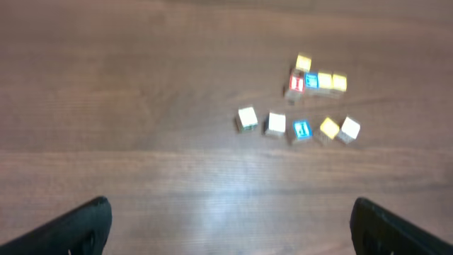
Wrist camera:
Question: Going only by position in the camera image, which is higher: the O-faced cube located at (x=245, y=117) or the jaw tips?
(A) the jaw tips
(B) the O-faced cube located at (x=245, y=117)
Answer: (B)

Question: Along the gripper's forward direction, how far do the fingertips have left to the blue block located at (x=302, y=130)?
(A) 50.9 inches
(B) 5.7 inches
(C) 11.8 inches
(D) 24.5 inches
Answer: (C)

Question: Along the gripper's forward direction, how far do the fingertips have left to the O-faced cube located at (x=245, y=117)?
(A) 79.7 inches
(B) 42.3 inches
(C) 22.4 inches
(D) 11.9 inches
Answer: (D)

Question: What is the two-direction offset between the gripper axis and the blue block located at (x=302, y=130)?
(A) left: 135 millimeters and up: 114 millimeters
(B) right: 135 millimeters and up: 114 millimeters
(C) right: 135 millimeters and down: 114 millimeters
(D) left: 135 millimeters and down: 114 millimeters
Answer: (C)

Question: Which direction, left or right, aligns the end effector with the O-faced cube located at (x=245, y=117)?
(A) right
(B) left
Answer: (A)

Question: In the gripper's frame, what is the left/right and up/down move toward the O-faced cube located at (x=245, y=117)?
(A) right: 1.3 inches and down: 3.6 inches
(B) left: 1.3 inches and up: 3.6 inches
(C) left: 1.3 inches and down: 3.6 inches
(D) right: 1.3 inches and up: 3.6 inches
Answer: (A)

